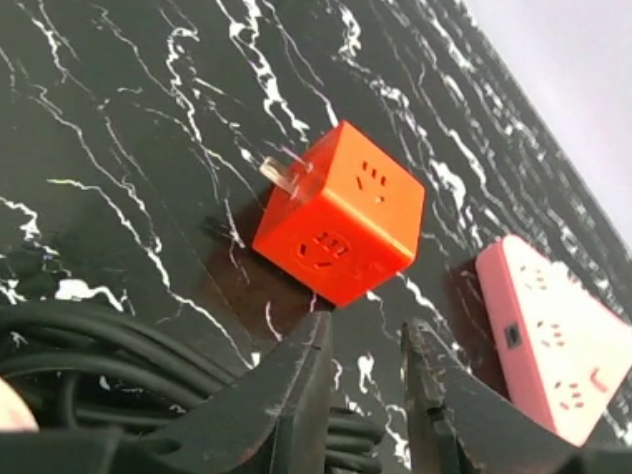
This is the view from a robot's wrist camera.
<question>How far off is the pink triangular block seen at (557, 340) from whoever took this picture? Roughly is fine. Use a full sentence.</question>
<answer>The pink triangular block seen at (557, 340) sits 42 cm from the camera.</answer>
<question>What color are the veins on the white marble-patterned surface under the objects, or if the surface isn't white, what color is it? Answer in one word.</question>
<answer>Black</answer>
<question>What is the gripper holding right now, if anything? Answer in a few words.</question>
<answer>Nothing, it's empty</answer>
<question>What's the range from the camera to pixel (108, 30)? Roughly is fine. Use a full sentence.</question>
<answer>The camera sees pixel (108, 30) at a depth of 34 cm.</answer>
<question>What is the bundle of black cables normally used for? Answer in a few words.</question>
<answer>Carrying electricity or signals</answer>
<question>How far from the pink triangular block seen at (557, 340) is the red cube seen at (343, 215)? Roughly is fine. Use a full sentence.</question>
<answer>Measured in 3D, the distance from the red cube seen at (343, 215) to the pink triangular block seen at (557, 340) is 20 cm.</answer>
